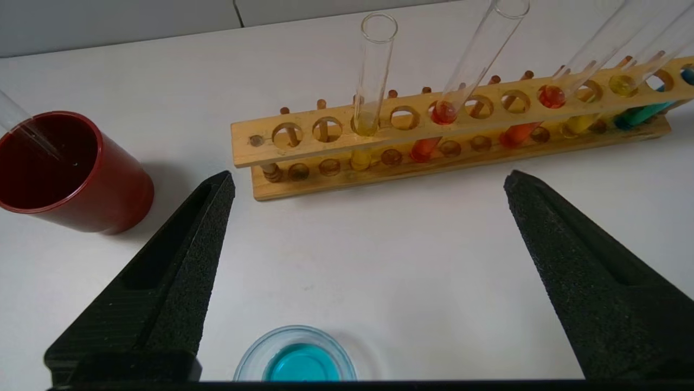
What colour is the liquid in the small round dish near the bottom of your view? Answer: Turquoise blue
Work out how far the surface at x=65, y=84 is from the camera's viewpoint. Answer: The surface at x=65, y=84 appears at a camera distance of 38.7 cm.
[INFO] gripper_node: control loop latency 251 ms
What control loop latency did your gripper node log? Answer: The logged control loop latency was 251 ms.
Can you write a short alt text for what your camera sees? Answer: Test tubes of colourful liquid stand in a wooden rack on a white table, with a red cup and a small clear dish nearby.
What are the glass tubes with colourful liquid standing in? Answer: A wooden rack
